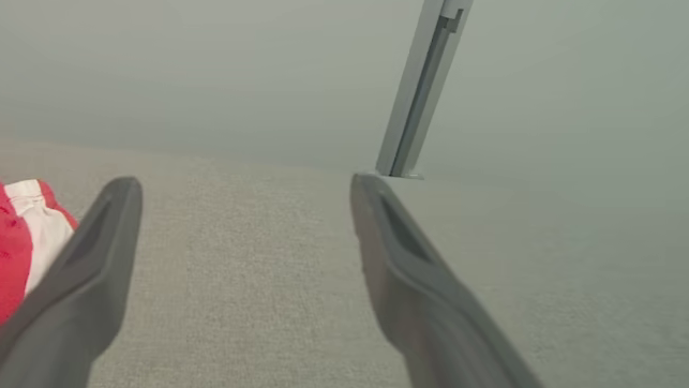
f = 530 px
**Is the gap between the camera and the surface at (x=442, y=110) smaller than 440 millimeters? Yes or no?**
No.

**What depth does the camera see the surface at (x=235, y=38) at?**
690 millimeters.

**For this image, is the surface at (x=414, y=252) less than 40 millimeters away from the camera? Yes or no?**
No.

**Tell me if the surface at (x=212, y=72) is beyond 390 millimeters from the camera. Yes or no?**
Yes.

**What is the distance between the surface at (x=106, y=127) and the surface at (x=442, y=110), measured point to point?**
505 millimeters.

